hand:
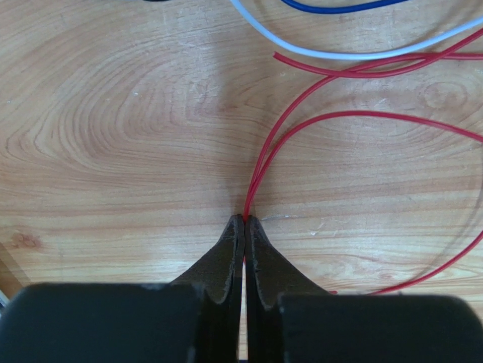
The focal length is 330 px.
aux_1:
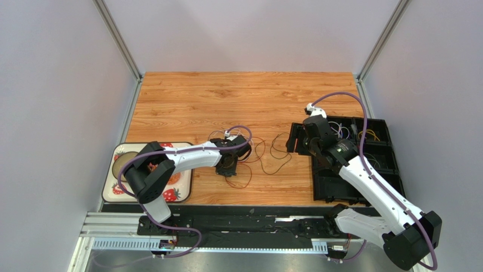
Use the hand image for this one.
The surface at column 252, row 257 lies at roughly 94 mm from the camera.
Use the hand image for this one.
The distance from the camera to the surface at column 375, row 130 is 122 mm.
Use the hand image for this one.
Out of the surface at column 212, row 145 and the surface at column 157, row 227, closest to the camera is the surface at column 212, row 145.
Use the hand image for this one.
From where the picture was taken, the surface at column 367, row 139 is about 124 mm away.
